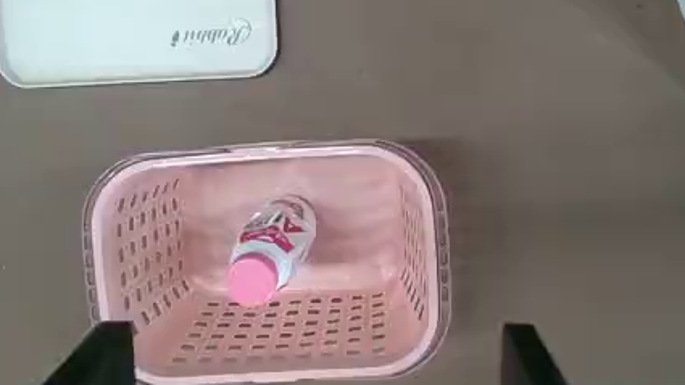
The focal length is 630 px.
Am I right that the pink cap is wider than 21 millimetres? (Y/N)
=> Y
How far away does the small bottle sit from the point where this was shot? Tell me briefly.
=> Approximately 520 millimetres.
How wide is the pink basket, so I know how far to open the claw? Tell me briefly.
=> About 199 millimetres.
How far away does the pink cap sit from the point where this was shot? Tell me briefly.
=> Depth: 478 millimetres.
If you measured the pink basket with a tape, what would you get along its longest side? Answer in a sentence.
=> It comes to about 297 millimetres.
